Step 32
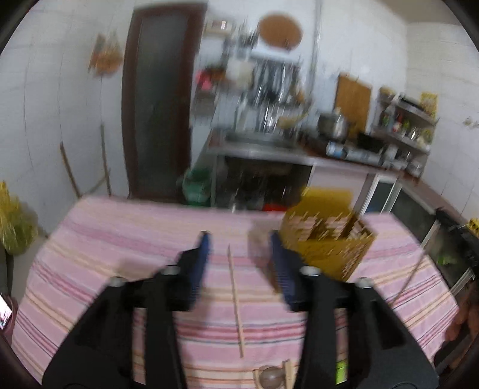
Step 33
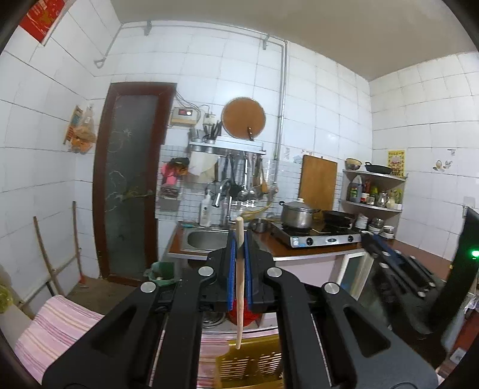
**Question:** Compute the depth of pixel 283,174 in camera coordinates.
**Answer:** The depth is 1576 mm.

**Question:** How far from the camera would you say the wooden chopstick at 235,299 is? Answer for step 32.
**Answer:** The wooden chopstick at 235,299 sits about 263 mm away.

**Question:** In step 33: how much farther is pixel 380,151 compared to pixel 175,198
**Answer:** Pixel 380,151 is 483 mm farther back.

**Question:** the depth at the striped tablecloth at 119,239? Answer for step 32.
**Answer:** The striped tablecloth at 119,239 sits about 319 mm away.

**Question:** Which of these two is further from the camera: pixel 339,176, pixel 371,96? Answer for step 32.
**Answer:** Pixel 371,96 is the farther one.

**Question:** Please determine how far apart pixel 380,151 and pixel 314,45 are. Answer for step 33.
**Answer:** I get 1438 mm.

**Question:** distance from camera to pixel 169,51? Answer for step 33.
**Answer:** It's 1230 mm away.

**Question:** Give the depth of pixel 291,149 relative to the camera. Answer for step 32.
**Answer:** Roughly 1092 mm.

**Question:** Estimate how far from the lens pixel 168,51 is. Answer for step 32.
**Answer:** It's roughly 1069 mm from the lens.

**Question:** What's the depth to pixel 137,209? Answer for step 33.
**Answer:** I'd estimate 1367 mm.

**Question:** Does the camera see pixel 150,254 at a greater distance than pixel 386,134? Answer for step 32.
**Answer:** no

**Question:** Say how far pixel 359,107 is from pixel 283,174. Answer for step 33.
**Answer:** About 1397 mm apart.

